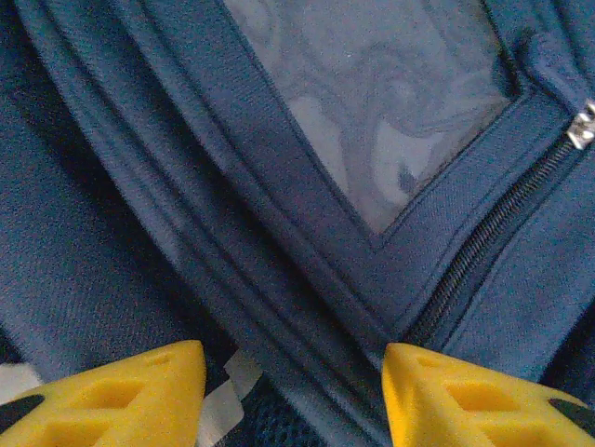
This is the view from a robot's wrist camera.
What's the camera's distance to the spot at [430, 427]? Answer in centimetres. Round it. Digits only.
6
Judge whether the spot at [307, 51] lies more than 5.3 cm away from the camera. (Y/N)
Y
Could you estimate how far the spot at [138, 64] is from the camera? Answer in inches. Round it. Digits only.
3
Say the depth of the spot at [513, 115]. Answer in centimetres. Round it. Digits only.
12
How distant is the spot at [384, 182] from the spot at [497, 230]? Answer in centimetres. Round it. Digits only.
4
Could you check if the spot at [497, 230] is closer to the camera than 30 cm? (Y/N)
Y
